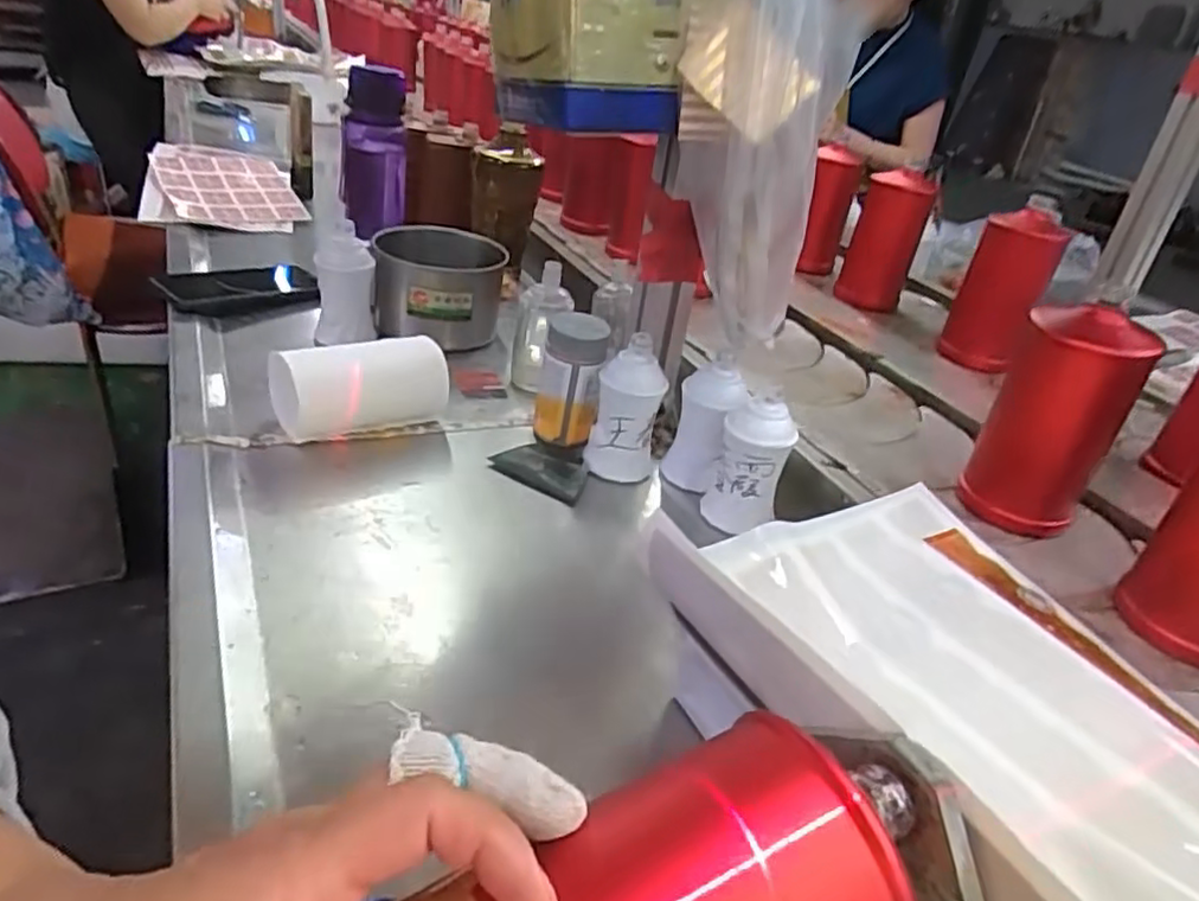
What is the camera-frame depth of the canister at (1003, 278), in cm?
86.3
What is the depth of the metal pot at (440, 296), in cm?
82.6
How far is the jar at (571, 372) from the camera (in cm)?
66.1
